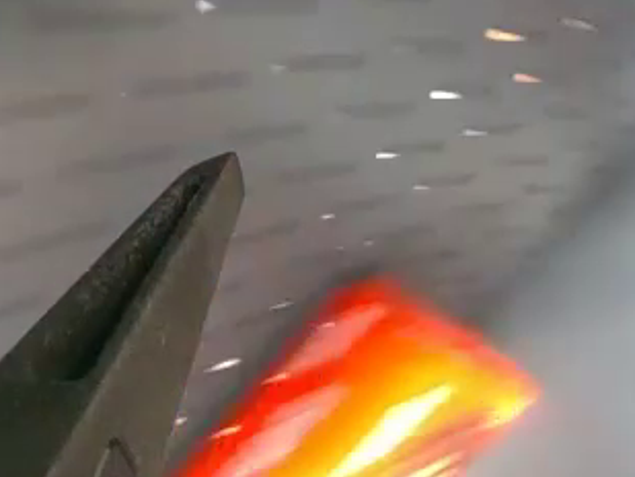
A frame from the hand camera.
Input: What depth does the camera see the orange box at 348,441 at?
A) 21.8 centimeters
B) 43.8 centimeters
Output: A) 21.8 centimeters
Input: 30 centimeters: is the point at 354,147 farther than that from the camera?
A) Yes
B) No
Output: B) No
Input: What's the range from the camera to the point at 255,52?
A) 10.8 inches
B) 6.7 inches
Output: B) 6.7 inches
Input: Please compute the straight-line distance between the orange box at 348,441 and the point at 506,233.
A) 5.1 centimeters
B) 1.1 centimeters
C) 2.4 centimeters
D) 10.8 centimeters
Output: D) 10.8 centimeters
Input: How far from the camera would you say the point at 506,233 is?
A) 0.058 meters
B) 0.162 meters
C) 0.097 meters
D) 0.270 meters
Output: D) 0.270 meters
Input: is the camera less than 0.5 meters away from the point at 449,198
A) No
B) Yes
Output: B) Yes
